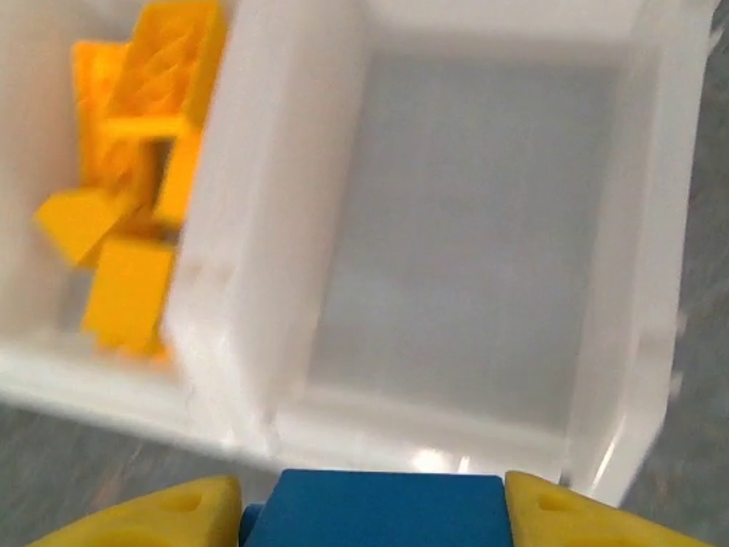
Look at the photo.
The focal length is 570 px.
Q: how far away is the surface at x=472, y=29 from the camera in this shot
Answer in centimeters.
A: The depth is 21.6 centimeters.
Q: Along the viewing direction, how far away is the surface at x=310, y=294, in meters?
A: About 0.212 meters from the camera.
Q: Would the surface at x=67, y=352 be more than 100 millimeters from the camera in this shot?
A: yes
